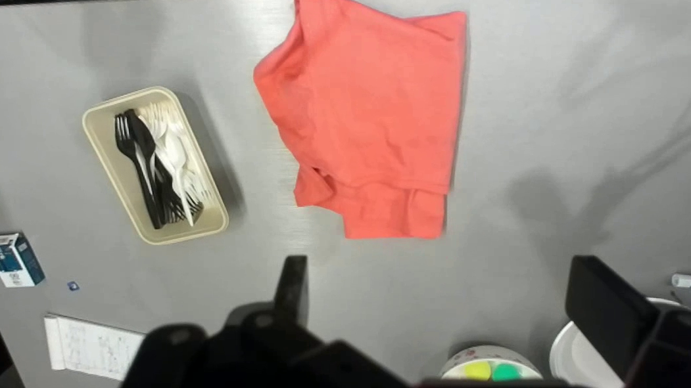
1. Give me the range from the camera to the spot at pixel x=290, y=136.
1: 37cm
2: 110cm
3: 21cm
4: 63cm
4
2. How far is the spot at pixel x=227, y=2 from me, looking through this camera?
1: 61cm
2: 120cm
1
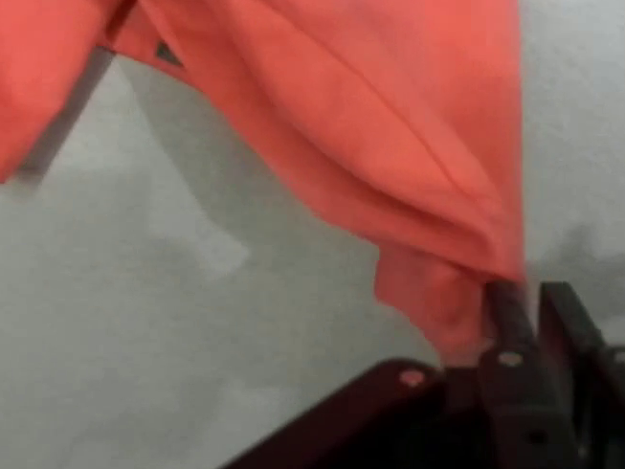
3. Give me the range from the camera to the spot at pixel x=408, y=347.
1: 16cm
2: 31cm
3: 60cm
2
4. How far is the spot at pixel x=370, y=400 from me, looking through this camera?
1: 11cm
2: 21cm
1
